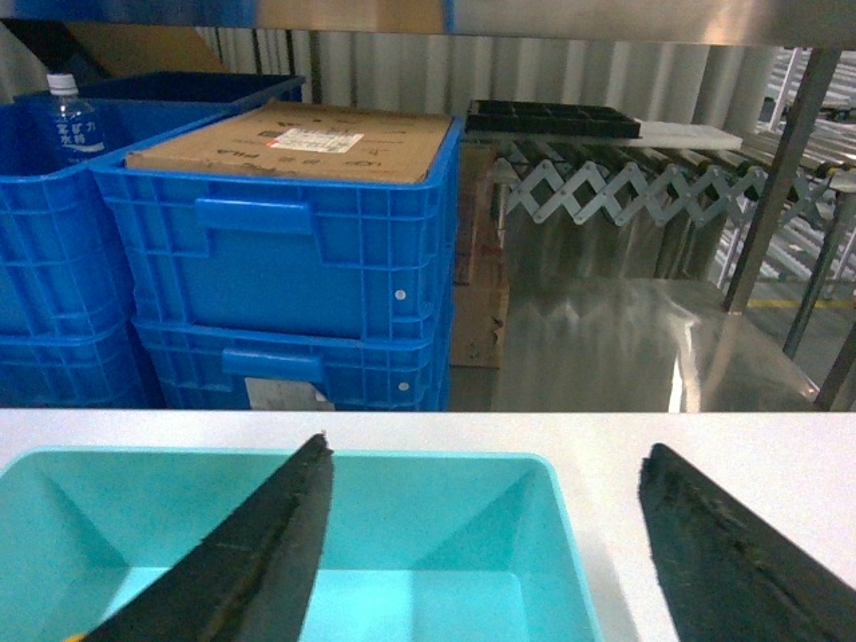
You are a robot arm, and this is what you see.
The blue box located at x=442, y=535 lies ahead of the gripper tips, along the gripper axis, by 0.161 metres.
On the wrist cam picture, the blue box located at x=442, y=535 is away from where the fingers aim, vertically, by 0.219 metres down.
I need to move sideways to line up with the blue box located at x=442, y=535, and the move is 0.008 metres left.
